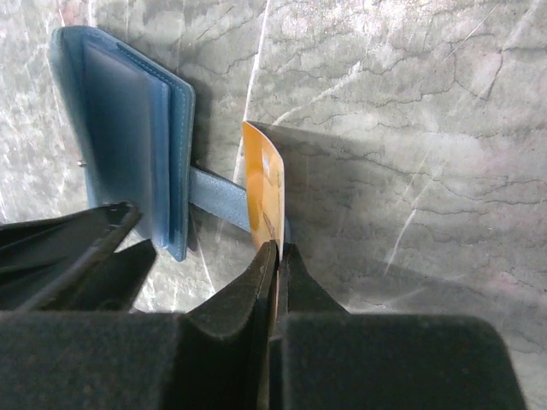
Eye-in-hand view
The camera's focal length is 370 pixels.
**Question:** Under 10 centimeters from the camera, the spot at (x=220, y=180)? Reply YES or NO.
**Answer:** NO

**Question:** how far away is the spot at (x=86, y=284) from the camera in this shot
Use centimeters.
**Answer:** 13.6 centimeters

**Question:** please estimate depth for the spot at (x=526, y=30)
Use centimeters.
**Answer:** 8.4 centimeters

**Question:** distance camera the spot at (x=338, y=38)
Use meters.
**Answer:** 0.114 meters

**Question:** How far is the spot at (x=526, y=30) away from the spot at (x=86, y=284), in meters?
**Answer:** 0.154 meters

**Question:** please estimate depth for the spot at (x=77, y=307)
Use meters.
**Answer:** 0.136 meters

